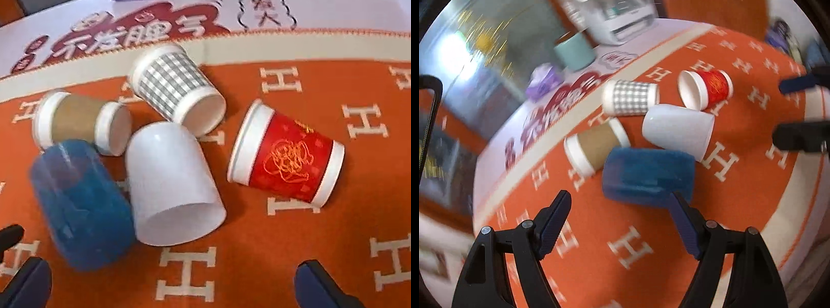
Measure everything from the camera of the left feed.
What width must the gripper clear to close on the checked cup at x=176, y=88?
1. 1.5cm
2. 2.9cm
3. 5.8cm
3
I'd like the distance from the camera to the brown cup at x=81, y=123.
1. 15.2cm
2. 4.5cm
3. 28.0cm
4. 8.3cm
3
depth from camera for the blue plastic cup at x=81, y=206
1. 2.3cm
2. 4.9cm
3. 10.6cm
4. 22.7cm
4
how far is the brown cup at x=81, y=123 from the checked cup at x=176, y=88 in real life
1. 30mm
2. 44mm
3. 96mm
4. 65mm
3
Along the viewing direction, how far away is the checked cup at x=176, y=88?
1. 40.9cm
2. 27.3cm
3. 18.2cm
2
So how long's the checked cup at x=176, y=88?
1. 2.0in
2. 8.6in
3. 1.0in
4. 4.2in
4
